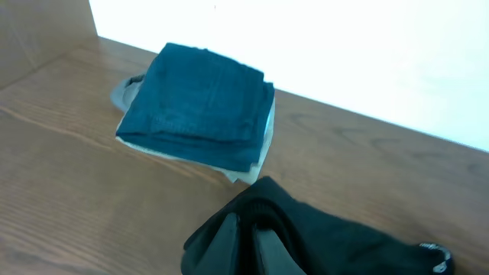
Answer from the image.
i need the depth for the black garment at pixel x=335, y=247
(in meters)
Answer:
0.392m
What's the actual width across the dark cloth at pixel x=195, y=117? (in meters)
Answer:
0.236m
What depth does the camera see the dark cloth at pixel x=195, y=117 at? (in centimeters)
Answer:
44.8cm
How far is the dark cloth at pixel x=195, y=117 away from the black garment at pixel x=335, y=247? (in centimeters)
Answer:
31.8cm
